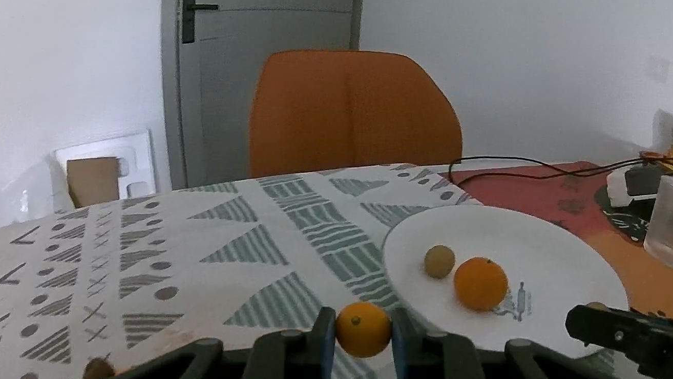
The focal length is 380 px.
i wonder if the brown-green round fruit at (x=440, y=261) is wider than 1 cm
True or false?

True

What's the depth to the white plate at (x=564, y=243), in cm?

Around 33.1 cm

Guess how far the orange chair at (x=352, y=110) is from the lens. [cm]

Around 79.0 cm

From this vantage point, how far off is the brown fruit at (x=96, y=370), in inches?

Around 7.0 in

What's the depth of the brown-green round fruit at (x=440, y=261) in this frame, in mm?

Around 310 mm

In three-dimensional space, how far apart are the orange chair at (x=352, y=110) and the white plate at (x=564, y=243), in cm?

Around 57.4 cm

